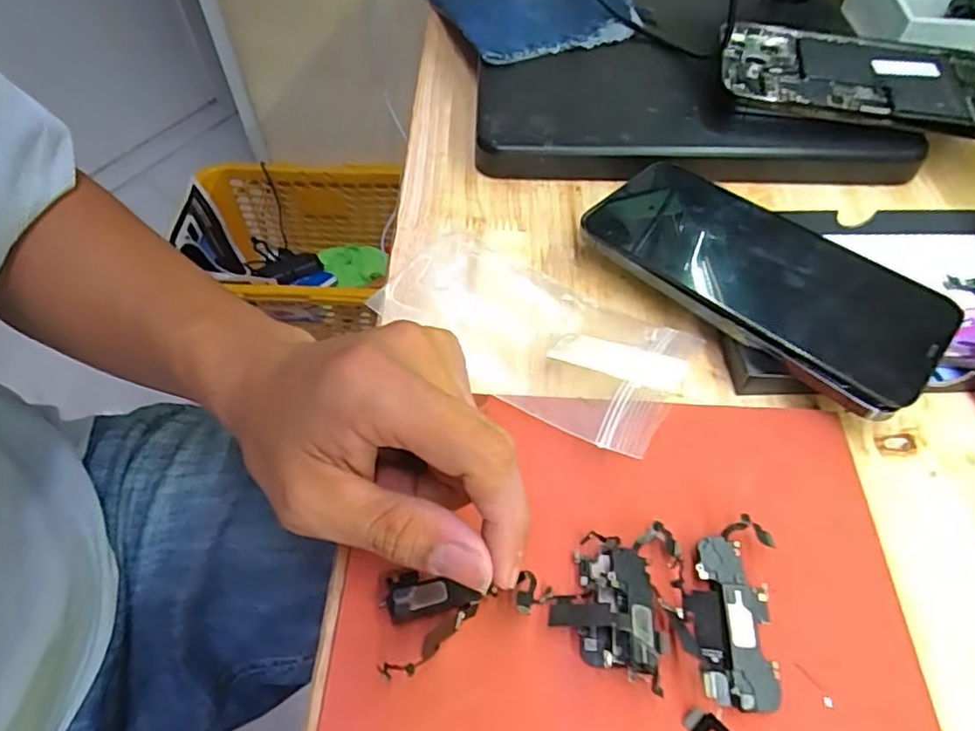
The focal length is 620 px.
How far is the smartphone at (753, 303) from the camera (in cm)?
28.4
